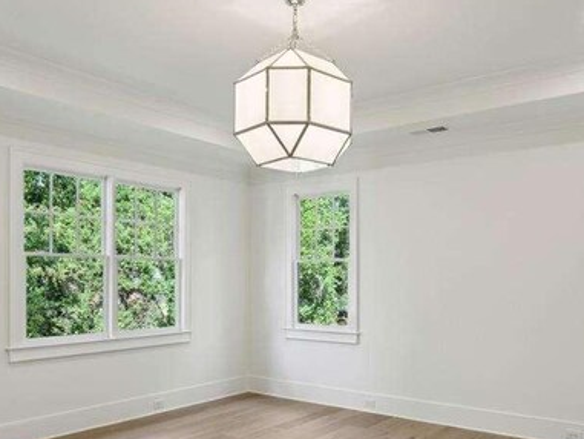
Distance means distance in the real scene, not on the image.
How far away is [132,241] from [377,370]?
278 cm

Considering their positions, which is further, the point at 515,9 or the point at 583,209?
the point at 583,209

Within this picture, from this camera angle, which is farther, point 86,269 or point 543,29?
point 86,269

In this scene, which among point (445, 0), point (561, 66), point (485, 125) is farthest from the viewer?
point (485, 125)

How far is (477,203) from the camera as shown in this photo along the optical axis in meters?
5.05

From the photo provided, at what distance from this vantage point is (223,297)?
648 centimetres

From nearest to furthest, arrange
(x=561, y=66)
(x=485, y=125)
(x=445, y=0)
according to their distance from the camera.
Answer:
1. (x=445, y=0)
2. (x=561, y=66)
3. (x=485, y=125)

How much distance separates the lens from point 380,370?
5.56m

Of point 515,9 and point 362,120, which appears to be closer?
point 515,9

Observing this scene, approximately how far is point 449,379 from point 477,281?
0.97 m

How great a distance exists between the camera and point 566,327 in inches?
175

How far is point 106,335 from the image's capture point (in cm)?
535

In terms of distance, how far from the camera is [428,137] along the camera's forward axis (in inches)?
208

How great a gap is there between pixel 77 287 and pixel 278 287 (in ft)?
7.22

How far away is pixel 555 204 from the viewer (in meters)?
4.61

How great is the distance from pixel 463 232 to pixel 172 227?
120 inches

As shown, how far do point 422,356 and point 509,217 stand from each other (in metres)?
1.57

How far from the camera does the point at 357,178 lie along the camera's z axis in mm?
5926

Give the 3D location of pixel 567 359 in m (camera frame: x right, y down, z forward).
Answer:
(2.30, 1.16, 4.42)

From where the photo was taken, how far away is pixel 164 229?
6041 mm

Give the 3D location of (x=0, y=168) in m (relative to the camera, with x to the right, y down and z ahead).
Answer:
(-2.32, -0.40, 4.75)

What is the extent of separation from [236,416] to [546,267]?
10.6ft

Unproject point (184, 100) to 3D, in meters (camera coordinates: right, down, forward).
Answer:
(-0.94, -1.05, 5.19)
